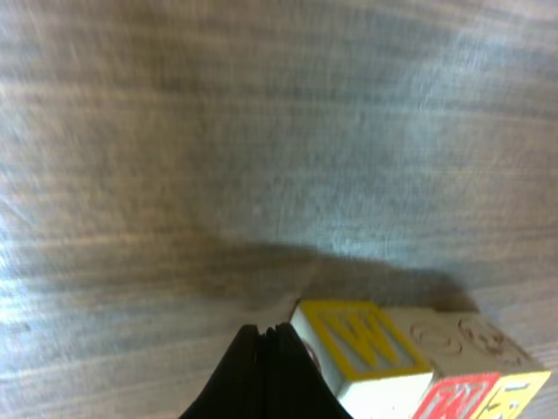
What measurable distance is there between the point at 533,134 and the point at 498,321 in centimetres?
8.7

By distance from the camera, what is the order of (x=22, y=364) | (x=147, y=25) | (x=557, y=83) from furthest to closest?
(x=557, y=83) > (x=22, y=364) > (x=147, y=25)

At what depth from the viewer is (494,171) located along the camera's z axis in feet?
0.384

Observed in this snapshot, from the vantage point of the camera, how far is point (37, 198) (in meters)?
0.072

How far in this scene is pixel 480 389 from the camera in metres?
0.123

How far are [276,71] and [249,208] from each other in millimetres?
32

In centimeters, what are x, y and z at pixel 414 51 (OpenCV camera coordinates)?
(3.1, -3.6, 8.8)

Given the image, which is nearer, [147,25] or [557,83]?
[147,25]

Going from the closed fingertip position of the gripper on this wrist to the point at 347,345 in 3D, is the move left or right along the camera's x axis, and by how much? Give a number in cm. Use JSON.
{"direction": "right", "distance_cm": 2.2}

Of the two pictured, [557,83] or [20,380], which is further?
[557,83]

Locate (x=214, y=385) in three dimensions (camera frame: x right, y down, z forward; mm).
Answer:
(-11, 30, 63)

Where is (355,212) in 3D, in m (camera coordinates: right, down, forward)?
(0.021, 0.001, 0.104)

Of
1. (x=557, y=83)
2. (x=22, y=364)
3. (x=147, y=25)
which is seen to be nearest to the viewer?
(x=147, y=25)

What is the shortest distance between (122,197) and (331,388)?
71mm

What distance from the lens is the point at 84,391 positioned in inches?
3.86

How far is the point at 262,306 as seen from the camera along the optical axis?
10.7 cm

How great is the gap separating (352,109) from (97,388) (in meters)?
0.098

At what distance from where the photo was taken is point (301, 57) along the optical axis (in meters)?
0.079

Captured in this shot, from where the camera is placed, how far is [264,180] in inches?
3.49

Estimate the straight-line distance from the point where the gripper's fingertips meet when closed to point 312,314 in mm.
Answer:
20

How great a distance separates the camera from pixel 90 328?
0.090 metres

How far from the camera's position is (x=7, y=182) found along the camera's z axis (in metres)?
0.069

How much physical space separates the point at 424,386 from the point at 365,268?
3.7cm

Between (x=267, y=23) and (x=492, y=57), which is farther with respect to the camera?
(x=492, y=57)

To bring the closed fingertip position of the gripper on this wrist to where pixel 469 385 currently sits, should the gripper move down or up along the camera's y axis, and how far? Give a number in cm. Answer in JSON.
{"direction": "down", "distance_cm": 2.2}

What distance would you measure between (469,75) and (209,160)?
0.069 m

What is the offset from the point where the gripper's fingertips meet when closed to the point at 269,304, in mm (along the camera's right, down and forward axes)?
(0, -7, 13)
